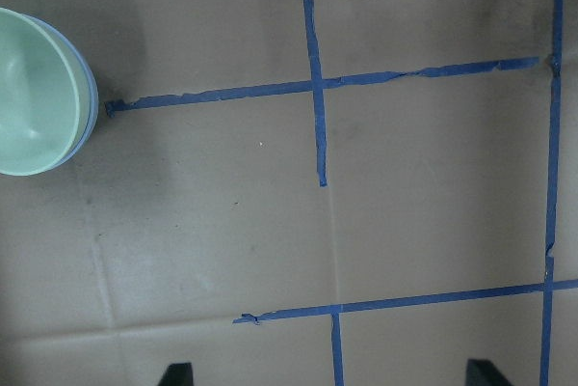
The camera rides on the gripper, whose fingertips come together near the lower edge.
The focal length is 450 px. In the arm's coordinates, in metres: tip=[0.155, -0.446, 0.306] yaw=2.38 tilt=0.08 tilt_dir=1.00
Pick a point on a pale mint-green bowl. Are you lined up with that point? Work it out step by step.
Pale mint-green bowl: pixel (38, 87)
Going straight down, the gripper lands at: (301, 214)
Error right in the image ≈ -0.249 m
Error up in the image ≈ 0.130 m
Image right, in the arm's axes = (cos(yaw), sin(yaw)) = (cos(2.38), sin(2.38)) = (-0.724, 0.690)
Image up, in the arm's axes = (-sin(yaw), cos(yaw)) = (-0.690, -0.724)
Move = error right * image right + error up * image up = -0.249 * (-0.724, 0.690) + 0.130 * (-0.690, -0.724) = (0.091, -0.266) m
Goal = tip + move = (0.155, -0.446) + (0.091, -0.266) = (0.246, -0.712) m
Distance to move = sqrt(0.091^2 + (-0.266)^2) = 0.281 m
Lined up (within 0.02 m)? 0.281 >= 0.02, so no
